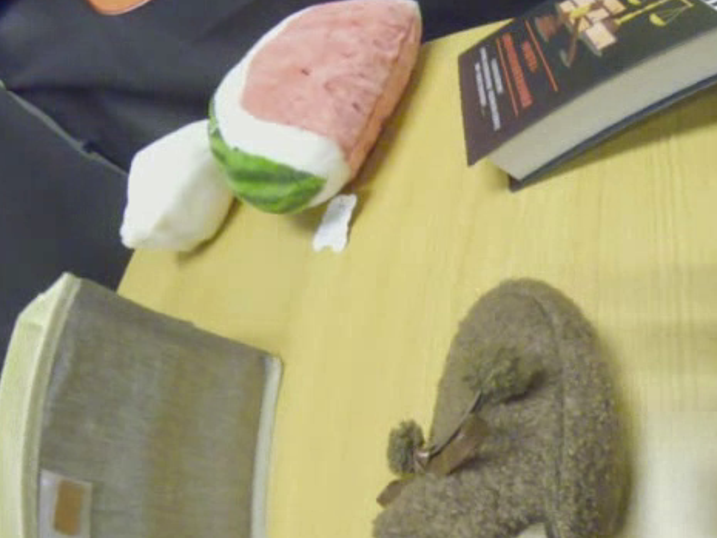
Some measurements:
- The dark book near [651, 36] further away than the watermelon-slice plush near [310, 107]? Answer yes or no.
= No.
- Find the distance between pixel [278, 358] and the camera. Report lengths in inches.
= 14.1
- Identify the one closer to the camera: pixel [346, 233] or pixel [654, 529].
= pixel [654, 529]
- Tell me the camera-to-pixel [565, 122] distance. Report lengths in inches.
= 10.1
